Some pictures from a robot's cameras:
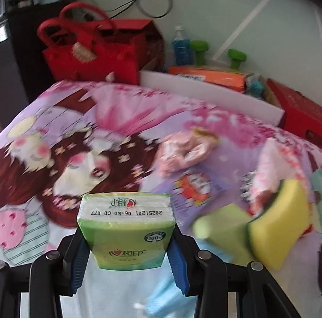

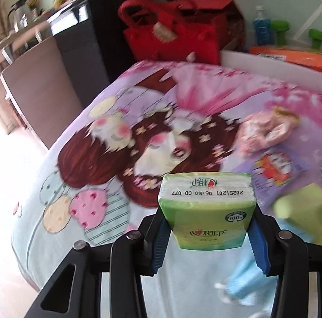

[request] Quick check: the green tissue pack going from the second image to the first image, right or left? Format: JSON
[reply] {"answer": "left"}
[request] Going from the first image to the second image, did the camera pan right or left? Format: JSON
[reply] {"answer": "left"}
